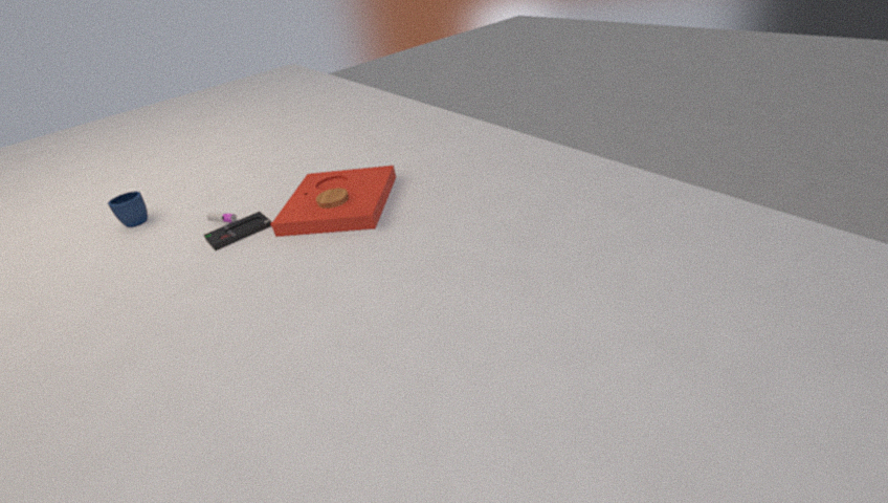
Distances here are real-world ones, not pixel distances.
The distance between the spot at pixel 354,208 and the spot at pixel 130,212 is 388 mm.
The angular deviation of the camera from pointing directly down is 58 deg.
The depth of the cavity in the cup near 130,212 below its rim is 43 mm.
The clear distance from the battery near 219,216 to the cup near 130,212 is 121 mm.
